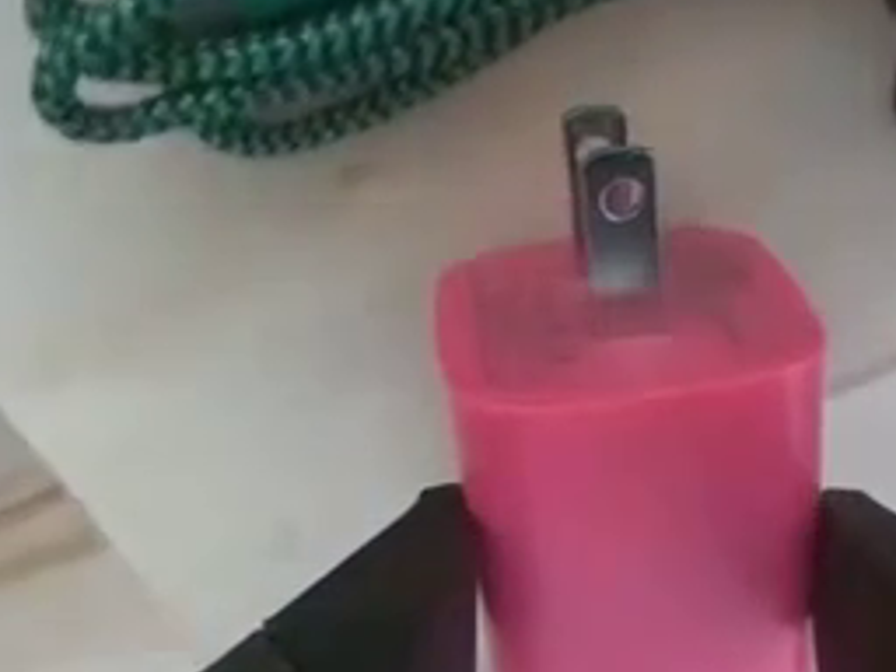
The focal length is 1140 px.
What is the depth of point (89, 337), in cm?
12.7
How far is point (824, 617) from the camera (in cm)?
9.9
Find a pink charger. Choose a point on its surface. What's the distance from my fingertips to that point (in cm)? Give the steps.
Where the fingertips would meet: pixel (645, 533), depth ≈ 10.9 cm
Pink charger: pixel (628, 334), depth ≈ 9.6 cm
Ahead = object depth - fingertip depth = 9.6 - 10.9 = -1.3 cm
Right of the fingertips ≈ -0.3 cm
Down from the fingertips ≈ -1.9 cm
Distance = sqrt(ahead^2 + right^2 + down^2) = sqrt((-1.3)^2 + (-0.3)^2 + (-1.9)^2) = 2.3 cm
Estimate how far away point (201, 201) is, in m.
0.120
